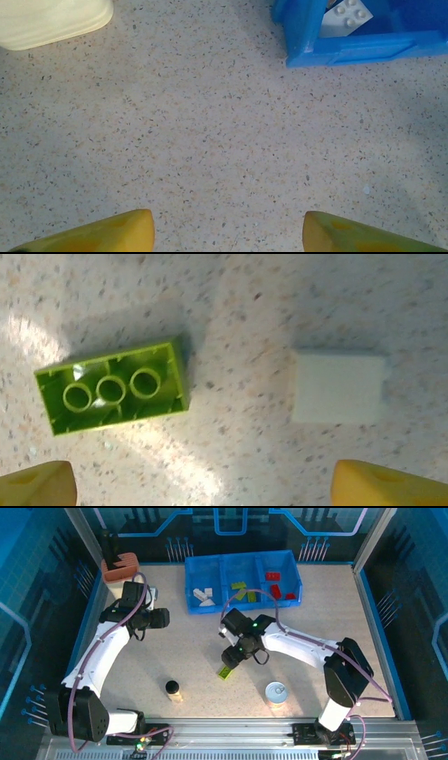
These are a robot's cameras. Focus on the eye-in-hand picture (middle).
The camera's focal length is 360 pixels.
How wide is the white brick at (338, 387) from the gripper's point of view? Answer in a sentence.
Edge to edge, the white brick at (338, 387) spans 3.7 centimetres.

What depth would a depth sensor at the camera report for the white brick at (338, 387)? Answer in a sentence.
Seen from the camera, the white brick at (338, 387) lies at a depth of 15.5 centimetres.

